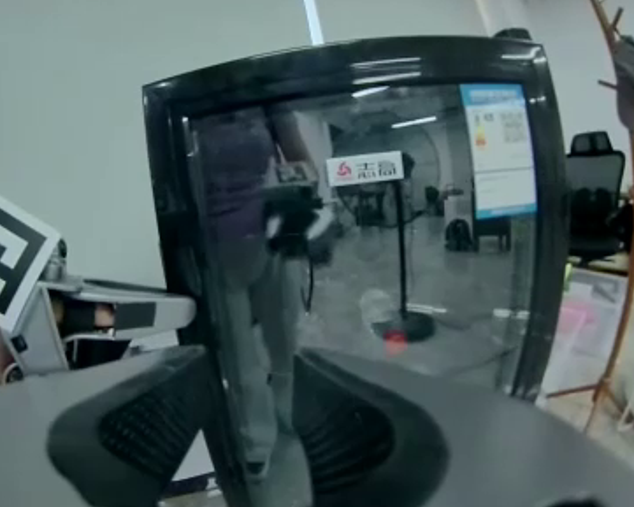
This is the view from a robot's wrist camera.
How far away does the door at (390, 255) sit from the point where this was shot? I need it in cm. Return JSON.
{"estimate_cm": 20.2}
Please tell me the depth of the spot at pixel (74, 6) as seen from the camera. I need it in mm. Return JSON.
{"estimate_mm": 382}
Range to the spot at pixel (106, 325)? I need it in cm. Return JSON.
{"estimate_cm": 13.9}
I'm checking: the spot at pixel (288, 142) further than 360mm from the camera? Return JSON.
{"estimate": false}
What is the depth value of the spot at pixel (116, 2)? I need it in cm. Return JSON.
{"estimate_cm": 45.5}
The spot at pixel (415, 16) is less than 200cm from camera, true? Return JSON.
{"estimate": true}
